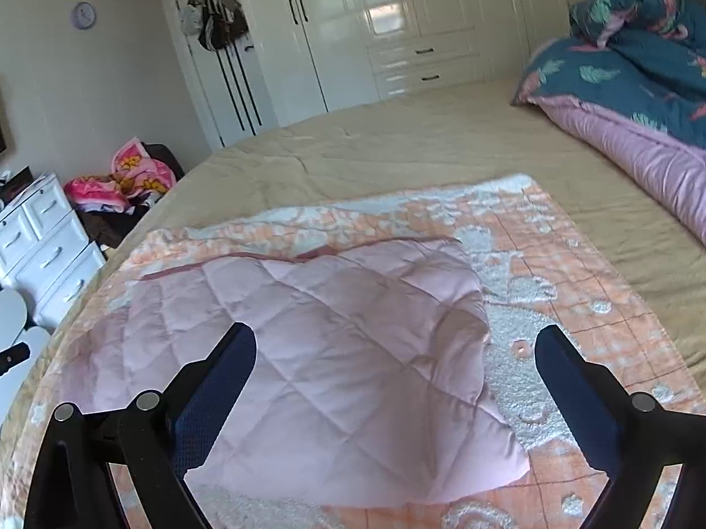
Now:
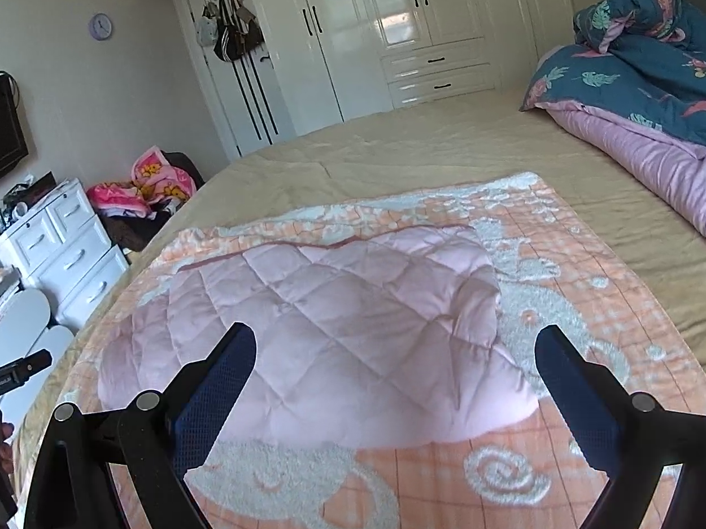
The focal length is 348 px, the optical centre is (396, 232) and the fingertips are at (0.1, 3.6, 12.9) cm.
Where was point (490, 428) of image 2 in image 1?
[472, 492]
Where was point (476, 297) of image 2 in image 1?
[460, 339]
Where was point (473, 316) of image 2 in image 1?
[455, 365]
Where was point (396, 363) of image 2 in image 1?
[363, 418]
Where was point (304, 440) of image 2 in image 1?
[261, 493]
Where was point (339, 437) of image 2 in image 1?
[300, 493]
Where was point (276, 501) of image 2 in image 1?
out of view
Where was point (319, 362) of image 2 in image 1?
[275, 411]
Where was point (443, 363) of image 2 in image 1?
[418, 421]
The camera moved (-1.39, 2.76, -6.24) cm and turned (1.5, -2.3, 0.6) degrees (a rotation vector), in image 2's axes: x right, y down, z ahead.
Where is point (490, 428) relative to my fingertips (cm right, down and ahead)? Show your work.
In image 1: (472, 492)
Lens distortion: too large to triangulate
Estimated depth ~ 24.8 cm
Right of the camera ~ 7.9 cm
Down from the camera ~ 16.3 cm
From the fingertips = (right, down, depth) - fingertips = (7.9, 16.3, 24.8) - (0.1, 3.6, 12.9) = (7.8, 12.7, 11.9) cm
Between the fingers? no
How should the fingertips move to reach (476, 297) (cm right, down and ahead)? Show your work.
In image 1: (460, 339)
Lens distortion: small
Corrected for the turn = (460, 339) rotated by (-1.5, 2.3, -0.6) degrees = (476, 349)
Shift in y = 349 - 297 = 52 px
Pixels from centre = 349 - 232 = 117 px
Depth = (focal length * move down - pixels from centre * move ahead) / shift = (348 * 2.76 - 117 * (-6.24)) / 52 = (960.48 - (-730.08)) / 52 = 1690.56 / 52 = 32.5 cm
Right of the camera ~ 7.8 cm
Down from the camera ~ 6.3 cm
From the fingertips = (right, down, depth) - fingertips = (7.8, 6.3, 32.5) - (0.1, 3.6, 12.9) = (7.7, 2.7, 19.6) cm
Between the fingers? no
